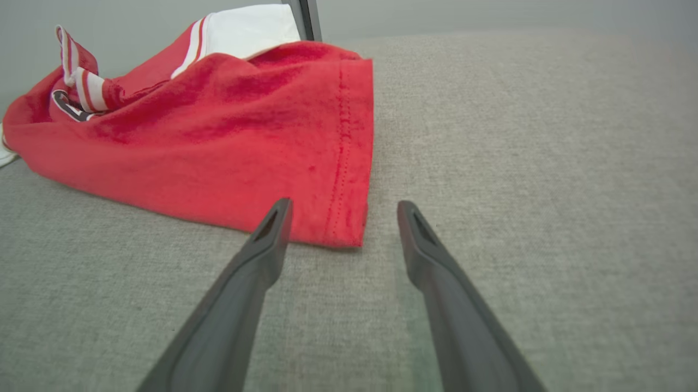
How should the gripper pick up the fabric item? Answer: Pinch a raised fold or loose edge of the cloth and lift it slowly so it doesn't slip.
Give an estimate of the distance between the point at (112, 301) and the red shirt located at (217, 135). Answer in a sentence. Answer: The actual distance between the point at (112, 301) and the red shirt located at (217, 135) is close to 9.2 centimeters.
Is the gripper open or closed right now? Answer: It is open.
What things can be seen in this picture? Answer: Red and white fabric, gray surface, two gripper fingers
